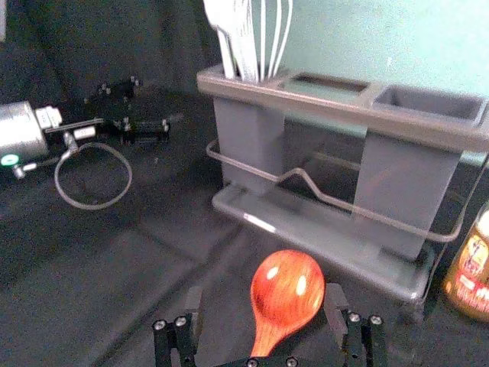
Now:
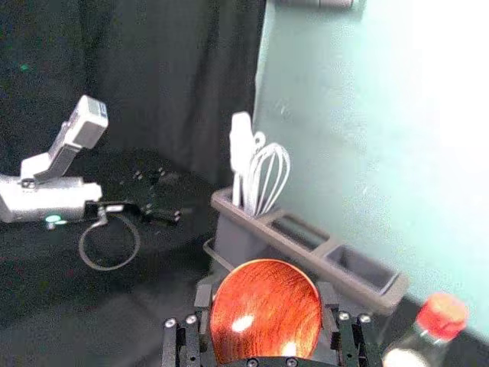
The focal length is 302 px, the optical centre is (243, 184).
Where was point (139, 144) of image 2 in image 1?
[114, 74]
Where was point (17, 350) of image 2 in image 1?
[16, 312]
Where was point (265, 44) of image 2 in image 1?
out of view
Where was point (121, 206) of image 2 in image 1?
[93, 129]
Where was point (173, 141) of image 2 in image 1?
[151, 63]
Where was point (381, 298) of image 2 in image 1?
[477, 131]
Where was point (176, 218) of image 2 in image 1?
[165, 128]
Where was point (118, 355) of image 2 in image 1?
[133, 294]
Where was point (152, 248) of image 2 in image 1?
[150, 174]
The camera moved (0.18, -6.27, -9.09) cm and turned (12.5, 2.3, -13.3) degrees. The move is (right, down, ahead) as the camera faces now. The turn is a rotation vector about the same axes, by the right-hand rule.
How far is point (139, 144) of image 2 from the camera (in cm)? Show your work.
Same point in image 1: (114, 74)
Lens distortion: small
Corrected for the turn = (114, 74) rotated by (-12.5, -2.3, 13.3) degrees = (128, 116)
Parallax in y = 116 - 144 = -28 px
Pixels from centre = 116 - 184 = -68 px
Depth = (focal length × move down - pixels from centre × move ahead) / parallax = (302 × (-6.27) - (-68) × (-9.09)) / (-28) = (-1893.54 - 618.12) / (-28) = -2511.66 / (-28) = 89.7 cm
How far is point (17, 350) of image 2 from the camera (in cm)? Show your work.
Same point in image 1: (16, 312)
Lens distortion: small
Corrected for the turn = (16, 312) rotated by (-12.5, -2.3, 13.3) degrees = (-65, 336)
Parallax in x = -65 - 17 = -82 px
Pixels from centre = -65 - 243 = -308 px
Depth = (focal length × move right - pixels from centre × move ahead) / parallax = (302 × 0.18 - (-308) × (-9.09)) / (-82) = (54.36 - 2799.72) / (-82) = -2745.36 / (-82) = 33.5 cm
